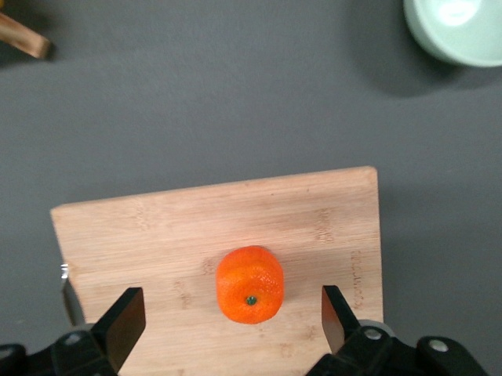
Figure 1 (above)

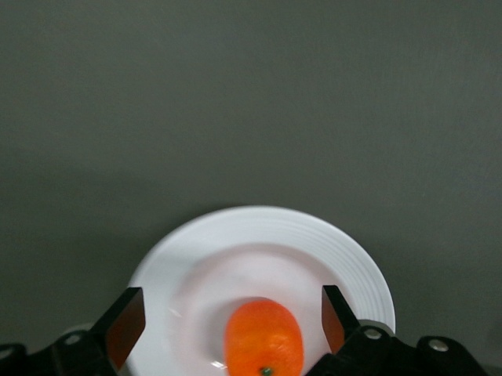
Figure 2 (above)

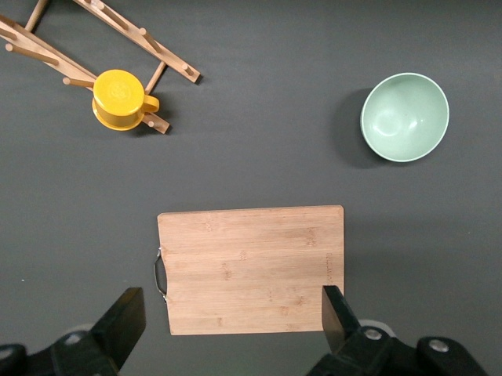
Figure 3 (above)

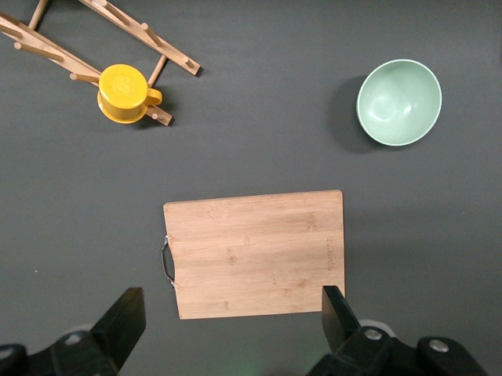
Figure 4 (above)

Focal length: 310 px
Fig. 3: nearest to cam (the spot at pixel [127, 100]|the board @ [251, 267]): spot at pixel [127, 100]
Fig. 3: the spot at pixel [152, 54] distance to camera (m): 0.489
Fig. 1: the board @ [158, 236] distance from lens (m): 0.311
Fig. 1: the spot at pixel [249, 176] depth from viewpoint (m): 0.312
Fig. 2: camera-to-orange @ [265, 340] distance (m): 0.214
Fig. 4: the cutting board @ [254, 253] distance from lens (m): 0.576
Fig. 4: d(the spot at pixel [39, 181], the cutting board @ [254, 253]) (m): 0.431
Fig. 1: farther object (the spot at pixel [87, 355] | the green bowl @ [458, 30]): green bowl @ [458, 30]
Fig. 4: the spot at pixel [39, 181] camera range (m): 0.571
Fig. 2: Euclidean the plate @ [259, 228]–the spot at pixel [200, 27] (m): 0.162
